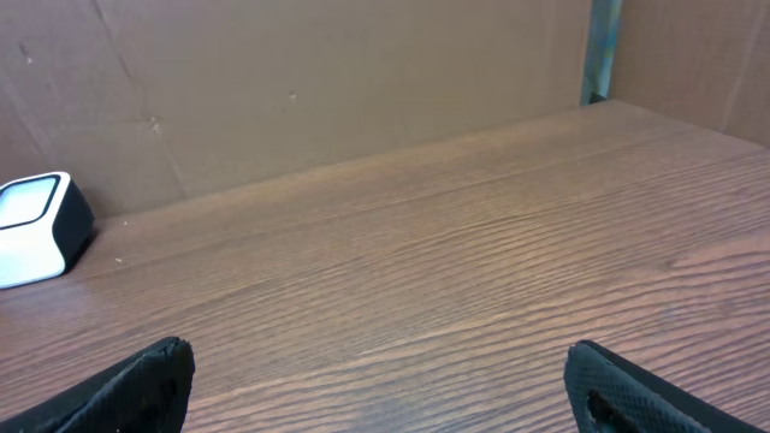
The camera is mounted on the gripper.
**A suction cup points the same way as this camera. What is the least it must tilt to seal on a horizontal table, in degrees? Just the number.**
59

